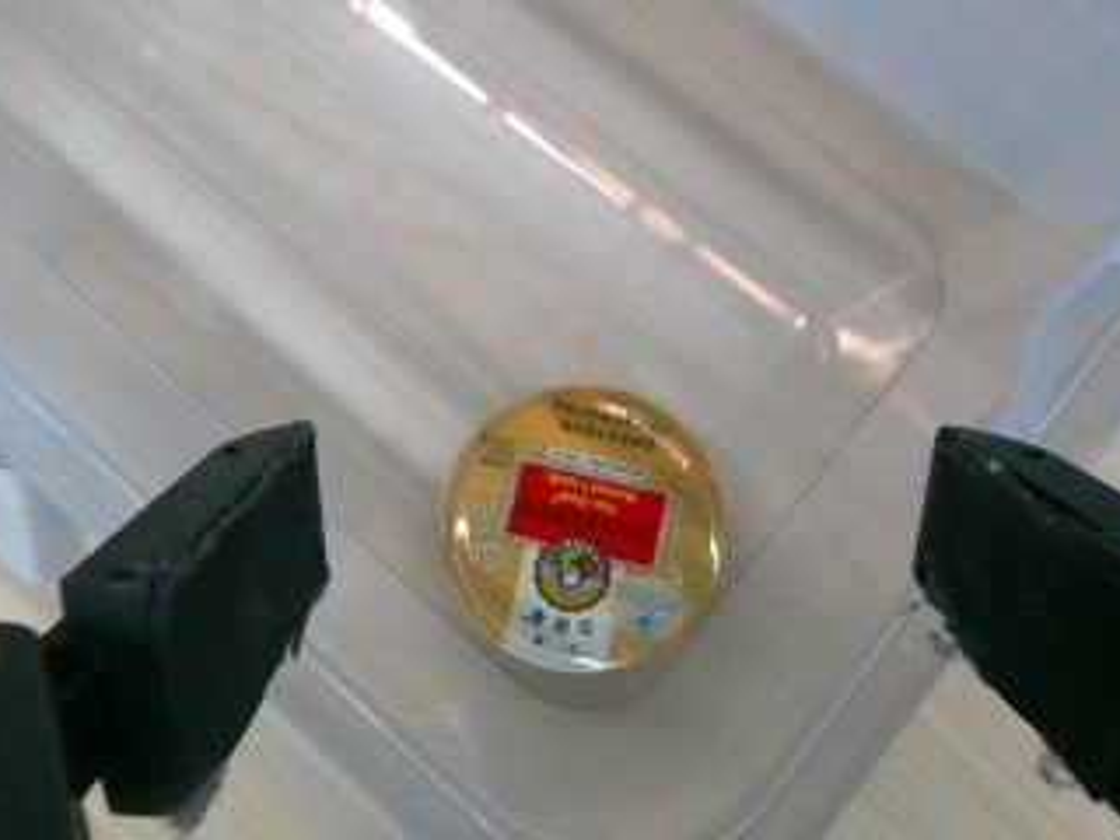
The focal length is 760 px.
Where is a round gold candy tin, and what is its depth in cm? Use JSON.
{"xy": [579, 498], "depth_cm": 18.2}
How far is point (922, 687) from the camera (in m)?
0.205
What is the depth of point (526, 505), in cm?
18.2
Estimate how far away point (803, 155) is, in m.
0.228
